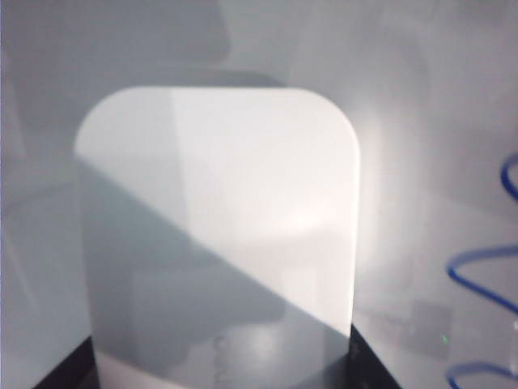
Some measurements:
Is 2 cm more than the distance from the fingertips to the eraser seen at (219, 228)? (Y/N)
N.
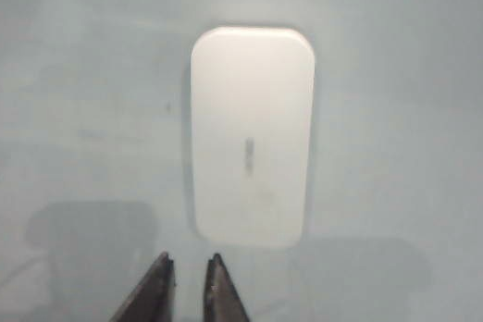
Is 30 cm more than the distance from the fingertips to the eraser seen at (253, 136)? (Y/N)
Y.
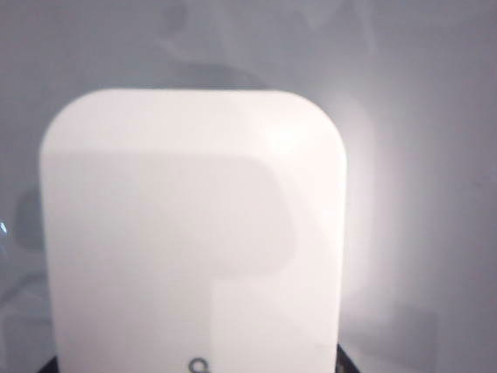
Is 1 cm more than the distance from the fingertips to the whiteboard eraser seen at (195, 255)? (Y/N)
N.
